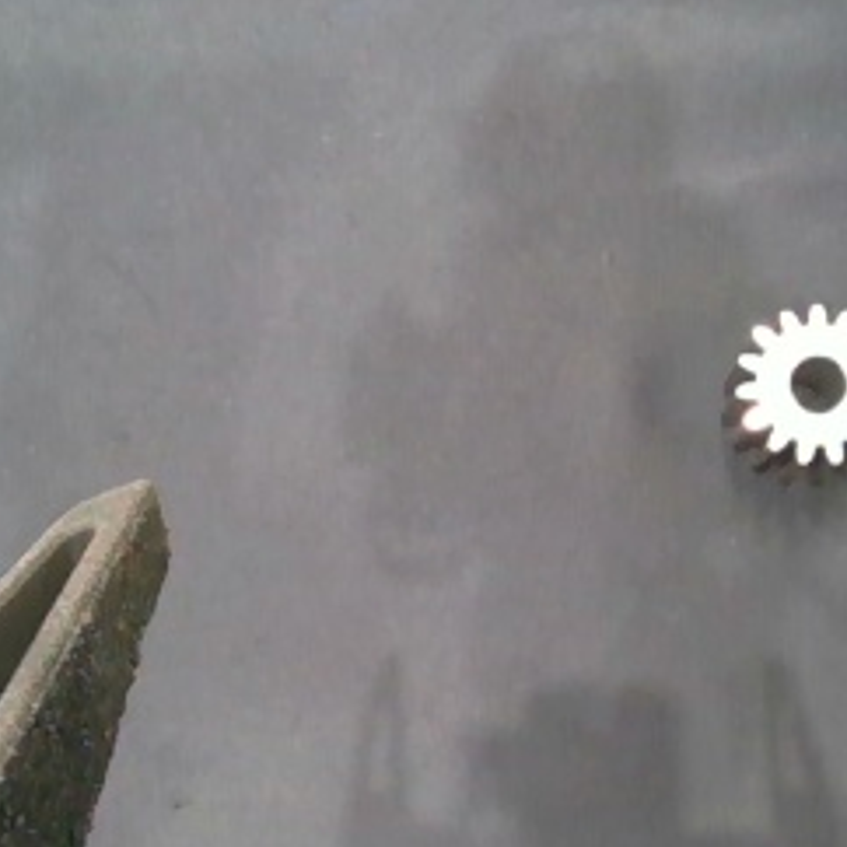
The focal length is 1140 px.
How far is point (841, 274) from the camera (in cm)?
31.7
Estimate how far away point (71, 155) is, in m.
0.33
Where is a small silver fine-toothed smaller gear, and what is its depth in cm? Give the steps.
Location: (813, 390)
Opposite edges: (789, 478), (835, 317)
Span in the image = sqrt((835 - 789)^2 + (478 - 317)^2) = 167 px
Actual span ≈ 4.4 cm
Depth = focal length * actual span / span in the image = 1140 * 4.4 / 167 = 30.0 cm
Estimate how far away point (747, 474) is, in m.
0.31
